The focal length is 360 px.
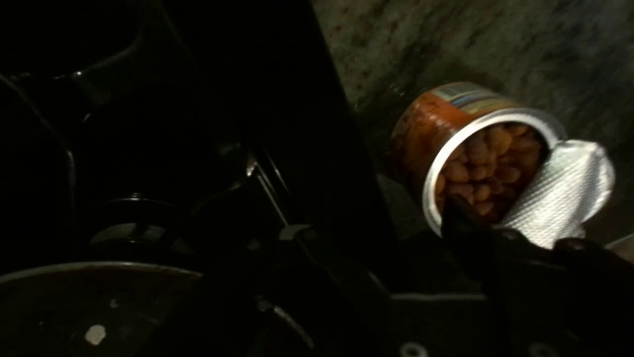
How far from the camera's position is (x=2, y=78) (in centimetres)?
14.2

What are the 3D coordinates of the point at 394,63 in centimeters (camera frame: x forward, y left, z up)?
(22.6, -4.6, 7.2)

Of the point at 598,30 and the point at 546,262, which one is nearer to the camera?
the point at 546,262

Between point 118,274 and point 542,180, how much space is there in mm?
237

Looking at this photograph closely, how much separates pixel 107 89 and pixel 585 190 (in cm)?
26.0

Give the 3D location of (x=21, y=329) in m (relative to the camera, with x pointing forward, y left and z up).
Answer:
(0.194, 0.159, -0.080)

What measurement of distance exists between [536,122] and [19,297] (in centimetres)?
27.9

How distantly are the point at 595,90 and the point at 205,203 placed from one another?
275 mm

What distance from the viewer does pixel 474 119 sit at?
0.19 metres

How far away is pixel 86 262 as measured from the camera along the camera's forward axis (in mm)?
140

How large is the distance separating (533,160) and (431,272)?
0.470 ft

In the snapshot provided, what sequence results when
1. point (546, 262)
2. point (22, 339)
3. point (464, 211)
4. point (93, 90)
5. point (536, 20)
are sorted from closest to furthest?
point (546, 262) < point (464, 211) < point (93, 90) < point (22, 339) < point (536, 20)

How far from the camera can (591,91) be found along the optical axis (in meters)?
0.26

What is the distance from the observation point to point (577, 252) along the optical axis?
0.375ft

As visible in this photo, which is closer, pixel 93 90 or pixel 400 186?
pixel 93 90

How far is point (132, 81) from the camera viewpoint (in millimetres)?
175

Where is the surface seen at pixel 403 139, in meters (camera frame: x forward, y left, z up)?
(0.226, -0.052, 0.025)

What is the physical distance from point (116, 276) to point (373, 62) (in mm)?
188

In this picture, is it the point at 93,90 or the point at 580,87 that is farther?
the point at 580,87

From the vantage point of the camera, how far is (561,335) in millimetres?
73

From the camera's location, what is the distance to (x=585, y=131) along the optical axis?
275 millimetres

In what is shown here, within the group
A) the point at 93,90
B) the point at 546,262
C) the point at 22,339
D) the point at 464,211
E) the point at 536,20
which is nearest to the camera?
the point at 546,262

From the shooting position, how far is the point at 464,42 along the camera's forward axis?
22.7cm
